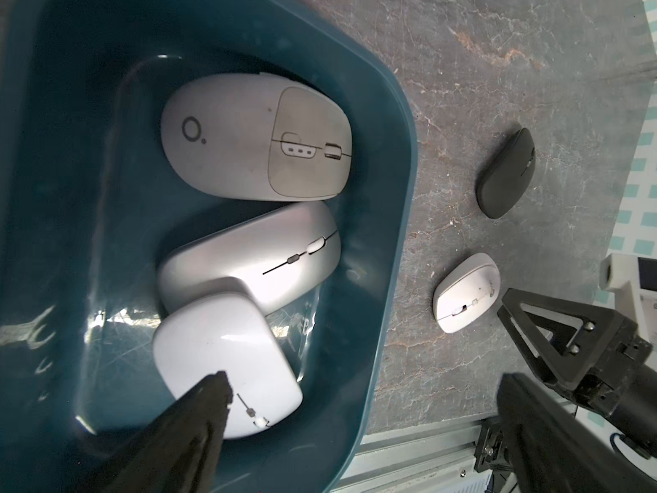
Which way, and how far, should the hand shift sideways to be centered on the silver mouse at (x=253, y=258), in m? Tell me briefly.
Approximately 0.060m to the left.
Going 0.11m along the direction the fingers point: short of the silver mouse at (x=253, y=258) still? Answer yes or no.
no
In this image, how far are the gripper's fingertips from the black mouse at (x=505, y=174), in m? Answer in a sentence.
The fingertips are 0.287m from the black mouse at (x=505, y=174).
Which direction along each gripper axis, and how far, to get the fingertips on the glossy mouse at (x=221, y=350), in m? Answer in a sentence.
Measured from the fingertips in the tool frame, the glossy mouse at (x=221, y=350) lies 0.076m to the left, 0.037m down and 0.050m forward.
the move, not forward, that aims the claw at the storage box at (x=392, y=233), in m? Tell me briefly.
0.021m to the right and 0.008m up in the gripper's frame.
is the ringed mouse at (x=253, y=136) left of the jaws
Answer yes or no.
yes
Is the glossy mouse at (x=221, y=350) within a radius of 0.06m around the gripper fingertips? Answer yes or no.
no
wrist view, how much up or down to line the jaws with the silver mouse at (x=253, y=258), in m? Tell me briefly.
0.003m up in the wrist view.
